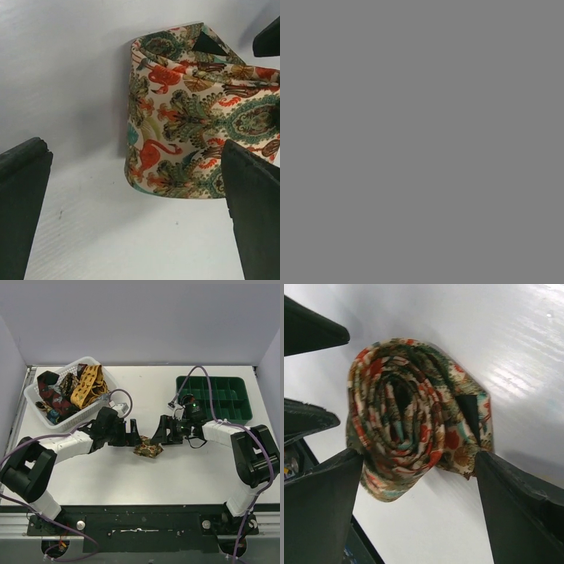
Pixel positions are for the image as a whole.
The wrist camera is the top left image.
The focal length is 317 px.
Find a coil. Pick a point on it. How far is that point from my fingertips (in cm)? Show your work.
Where the fingertips would meet: at (133, 144), depth: about 14.9 cm
Coil: at (195, 113), depth: about 15.2 cm
Ahead = object depth - fingertip depth = 15.2 - 14.9 = 0.3 cm
Right of the fingertips: about 2.9 cm
Down from the fingertips: about -1.5 cm
Distance = sqrt(ahead^2 + right^2 + down^2) = sqrt(0.3^2 + 2.9^2 + (-1.5)^2) = 3.3 cm
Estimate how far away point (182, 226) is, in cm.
23.6
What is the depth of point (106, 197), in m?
0.20
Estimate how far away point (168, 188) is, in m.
0.17
